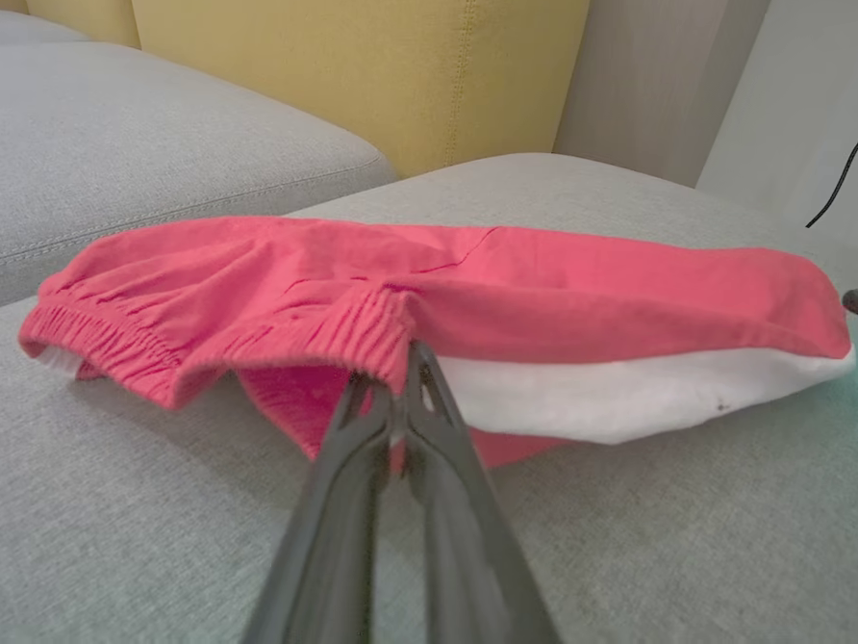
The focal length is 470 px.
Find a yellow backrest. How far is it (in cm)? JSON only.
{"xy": [414, 43], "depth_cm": 61.0}
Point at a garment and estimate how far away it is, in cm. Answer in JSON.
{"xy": [610, 339], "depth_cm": 16.3}
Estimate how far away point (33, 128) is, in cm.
51.0
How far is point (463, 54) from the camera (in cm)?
58.9
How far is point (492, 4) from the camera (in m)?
0.565
